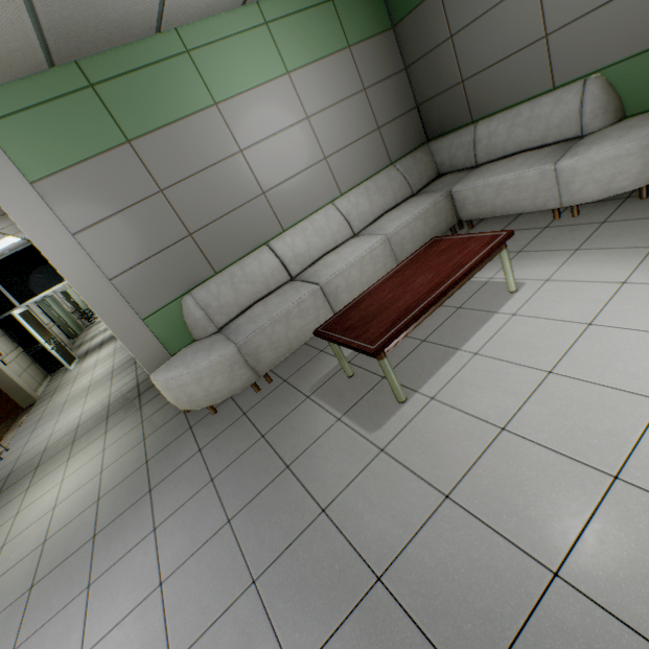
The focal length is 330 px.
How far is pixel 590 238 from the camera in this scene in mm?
3009

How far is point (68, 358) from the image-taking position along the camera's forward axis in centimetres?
931

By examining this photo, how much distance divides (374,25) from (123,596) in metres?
6.37

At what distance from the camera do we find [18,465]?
4868 mm

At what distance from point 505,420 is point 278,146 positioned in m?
3.74

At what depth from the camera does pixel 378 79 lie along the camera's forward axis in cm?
456

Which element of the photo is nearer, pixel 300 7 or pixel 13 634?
pixel 13 634

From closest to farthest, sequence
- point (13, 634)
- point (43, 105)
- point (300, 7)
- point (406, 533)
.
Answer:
point (406, 533) < point (13, 634) < point (43, 105) < point (300, 7)

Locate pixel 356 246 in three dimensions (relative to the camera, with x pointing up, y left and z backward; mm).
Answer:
(924, -377, -3949)

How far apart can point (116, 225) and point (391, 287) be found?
275 centimetres

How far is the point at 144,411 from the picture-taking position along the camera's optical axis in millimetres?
4389

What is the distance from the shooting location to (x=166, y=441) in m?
3.45

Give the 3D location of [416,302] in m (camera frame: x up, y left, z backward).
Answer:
(0.16, -0.65, -2.37)

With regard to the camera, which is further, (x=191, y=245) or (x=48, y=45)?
(x=191, y=245)

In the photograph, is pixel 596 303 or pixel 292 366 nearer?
pixel 596 303

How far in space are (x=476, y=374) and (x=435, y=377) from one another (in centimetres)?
28

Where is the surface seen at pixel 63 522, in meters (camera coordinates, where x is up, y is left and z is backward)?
(-1.84, 2.44, -3.08)

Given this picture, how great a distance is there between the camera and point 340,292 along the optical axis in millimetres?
3687

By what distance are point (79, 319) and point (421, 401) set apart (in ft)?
68.2

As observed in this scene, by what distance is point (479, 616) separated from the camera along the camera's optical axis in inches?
49.8

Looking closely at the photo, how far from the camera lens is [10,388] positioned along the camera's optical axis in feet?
25.1

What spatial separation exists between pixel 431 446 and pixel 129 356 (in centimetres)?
732

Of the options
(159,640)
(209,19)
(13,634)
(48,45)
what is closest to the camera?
(159,640)
